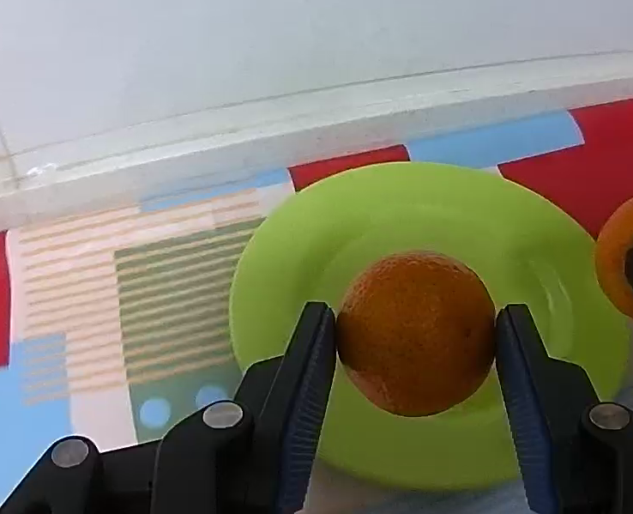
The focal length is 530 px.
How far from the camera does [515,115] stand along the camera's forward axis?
38.7cm

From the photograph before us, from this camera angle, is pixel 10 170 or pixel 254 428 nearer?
pixel 254 428

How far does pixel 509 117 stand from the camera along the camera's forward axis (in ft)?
1.268

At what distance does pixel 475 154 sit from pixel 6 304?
0.346 metres

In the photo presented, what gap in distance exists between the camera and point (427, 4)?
1.034 ft

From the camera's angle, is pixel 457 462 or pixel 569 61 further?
pixel 569 61

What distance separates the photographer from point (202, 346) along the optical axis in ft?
0.932

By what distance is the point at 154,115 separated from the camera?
1.054ft

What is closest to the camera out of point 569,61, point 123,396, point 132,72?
point 123,396

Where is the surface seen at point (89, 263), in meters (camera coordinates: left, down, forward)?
(0.147, 0.008, 0.318)

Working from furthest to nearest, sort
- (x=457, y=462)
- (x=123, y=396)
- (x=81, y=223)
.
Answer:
(x=81, y=223) → (x=123, y=396) → (x=457, y=462)

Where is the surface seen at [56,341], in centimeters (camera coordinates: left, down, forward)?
(15.6, 5.4, 28.5)

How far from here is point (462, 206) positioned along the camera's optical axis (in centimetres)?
32.9

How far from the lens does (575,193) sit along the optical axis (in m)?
0.351

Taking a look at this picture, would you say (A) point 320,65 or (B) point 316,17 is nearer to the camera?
(B) point 316,17

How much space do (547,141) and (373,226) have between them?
0.172 meters

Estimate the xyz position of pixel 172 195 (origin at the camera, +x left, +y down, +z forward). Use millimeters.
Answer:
(97, -39, 342)

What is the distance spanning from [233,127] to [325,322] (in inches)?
10.00

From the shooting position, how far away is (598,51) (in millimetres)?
385

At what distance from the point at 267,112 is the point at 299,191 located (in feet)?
0.187

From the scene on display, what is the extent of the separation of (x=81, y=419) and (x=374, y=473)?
0.154 meters

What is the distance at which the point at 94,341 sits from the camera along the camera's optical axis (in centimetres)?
28.5

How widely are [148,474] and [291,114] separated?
299 mm
